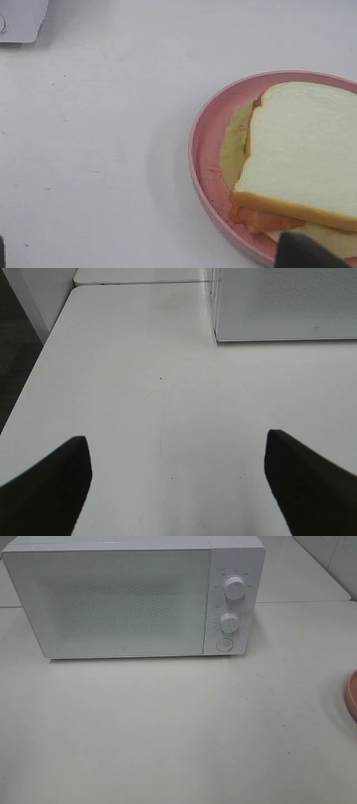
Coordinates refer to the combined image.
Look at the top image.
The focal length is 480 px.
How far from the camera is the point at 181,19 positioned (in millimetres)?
584

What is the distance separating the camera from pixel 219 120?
0.449 metres

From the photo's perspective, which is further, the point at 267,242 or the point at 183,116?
the point at 183,116

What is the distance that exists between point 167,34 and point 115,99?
121 mm

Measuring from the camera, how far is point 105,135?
0.457m

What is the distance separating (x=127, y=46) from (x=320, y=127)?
0.802 feet

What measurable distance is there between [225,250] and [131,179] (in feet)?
0.338

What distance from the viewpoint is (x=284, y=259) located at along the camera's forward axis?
11.5 cm

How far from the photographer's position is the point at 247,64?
53.4 centimetres

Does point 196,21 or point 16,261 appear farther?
point 196,21

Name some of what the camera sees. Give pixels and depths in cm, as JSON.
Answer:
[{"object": "round pink plate", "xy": [206, 162], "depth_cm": 42.8}, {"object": "sandwich", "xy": [314, 160], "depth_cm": 38.1}]

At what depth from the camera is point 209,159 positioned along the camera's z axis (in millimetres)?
430

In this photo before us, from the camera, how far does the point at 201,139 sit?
1.422 ft

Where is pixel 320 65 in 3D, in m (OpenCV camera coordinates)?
(0.153, -0.073, 0.538)

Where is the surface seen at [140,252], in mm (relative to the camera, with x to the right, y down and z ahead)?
(-30, 94, 379)

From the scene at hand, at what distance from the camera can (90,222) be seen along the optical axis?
394mm

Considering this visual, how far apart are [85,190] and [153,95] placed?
133 mm

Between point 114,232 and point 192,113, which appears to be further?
point 192,113
